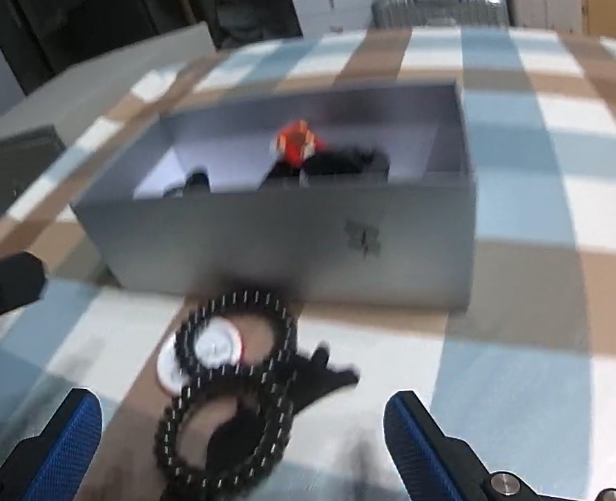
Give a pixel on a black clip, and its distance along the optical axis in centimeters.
322,374, 15 cm

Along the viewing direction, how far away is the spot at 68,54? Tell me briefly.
The spot at 68,54 is at a depth of 201 cm.

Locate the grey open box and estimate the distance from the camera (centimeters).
289,240, 17 cm

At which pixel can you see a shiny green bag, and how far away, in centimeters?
I don't see a shiny green bag.

